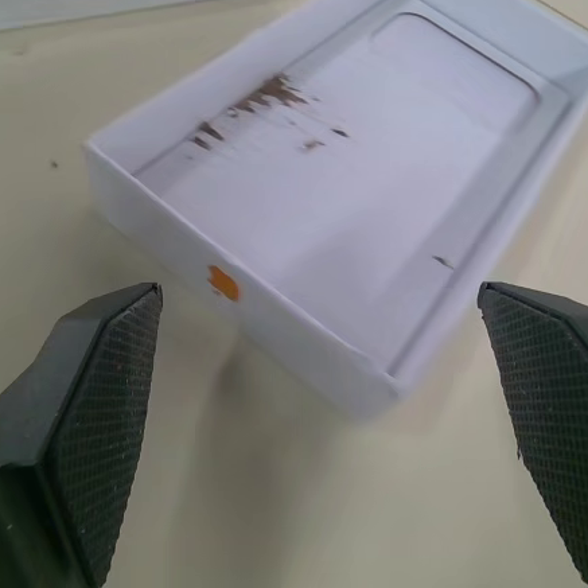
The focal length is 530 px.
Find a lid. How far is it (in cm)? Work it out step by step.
Pixel: (363, 197)
Endpoints: (219, 56), (505, 247)
Size in the image = √((505 − 219)² + (247 − 56)²) = 344 px
Real size ≈ 10.7 cm
Distance = focal length × real size ÷ size in the image = 530 × 10.7 ÷ 344 = 16.5 cm
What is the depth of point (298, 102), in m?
0.192
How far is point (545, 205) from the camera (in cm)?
19.6
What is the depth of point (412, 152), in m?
0.191
